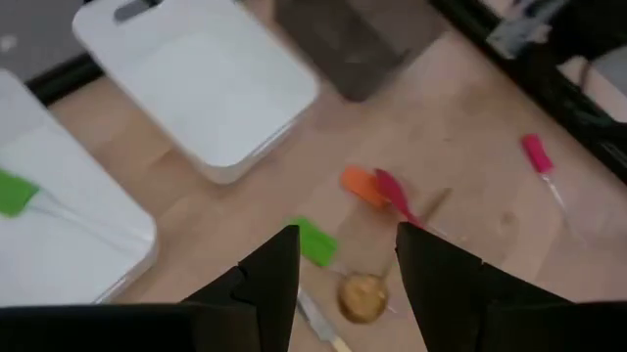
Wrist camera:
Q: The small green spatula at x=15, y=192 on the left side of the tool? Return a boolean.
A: true
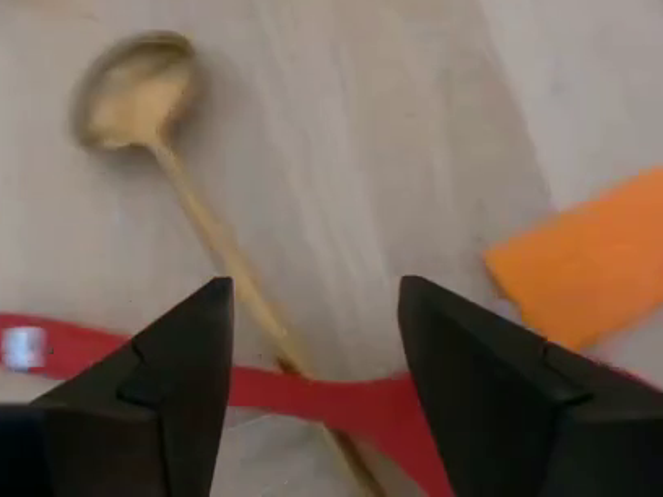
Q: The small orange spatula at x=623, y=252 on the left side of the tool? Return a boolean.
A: false
